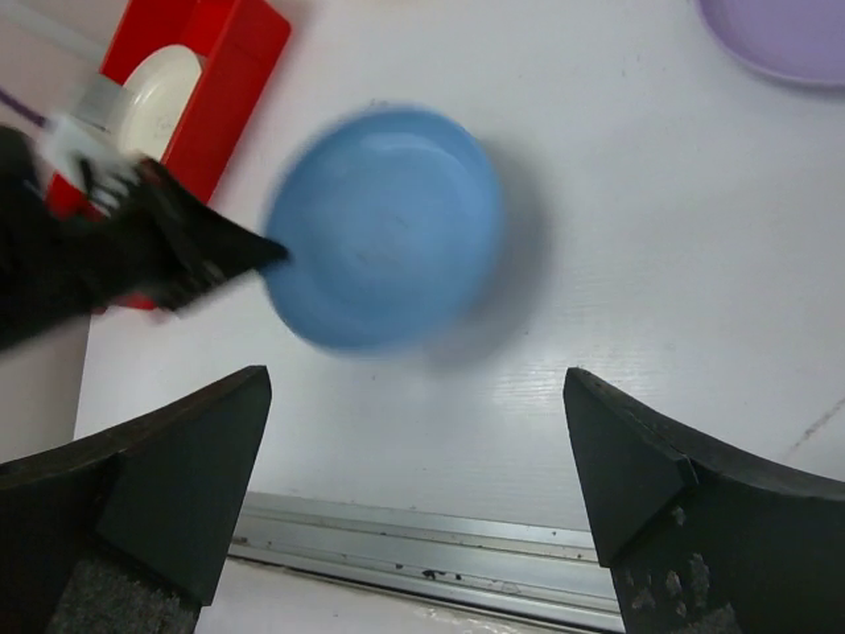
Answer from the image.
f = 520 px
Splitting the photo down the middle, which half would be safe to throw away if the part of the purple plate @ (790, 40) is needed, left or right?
Left.
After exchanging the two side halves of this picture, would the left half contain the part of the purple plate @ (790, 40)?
Yes.
